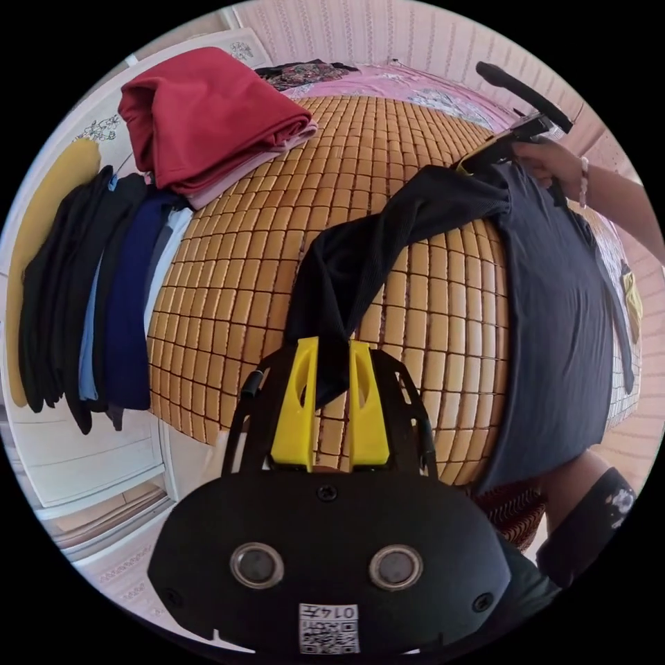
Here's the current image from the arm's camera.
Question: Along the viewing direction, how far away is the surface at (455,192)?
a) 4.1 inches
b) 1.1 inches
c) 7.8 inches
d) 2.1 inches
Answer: c) 7.8 inches

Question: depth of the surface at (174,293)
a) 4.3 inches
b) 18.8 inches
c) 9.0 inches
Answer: c) 9.0 inches

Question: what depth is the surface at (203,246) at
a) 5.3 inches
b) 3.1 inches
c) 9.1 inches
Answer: c) 9.1 inches

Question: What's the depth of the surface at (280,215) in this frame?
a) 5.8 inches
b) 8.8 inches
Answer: b) 8.8 inches

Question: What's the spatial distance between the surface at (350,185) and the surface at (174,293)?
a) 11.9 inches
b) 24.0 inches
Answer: a) 11.9 inches

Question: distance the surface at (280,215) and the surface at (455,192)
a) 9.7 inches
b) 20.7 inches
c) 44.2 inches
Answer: a) 9.7 inches

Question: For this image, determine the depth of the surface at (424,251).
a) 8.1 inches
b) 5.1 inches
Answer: a) 8.1 inches

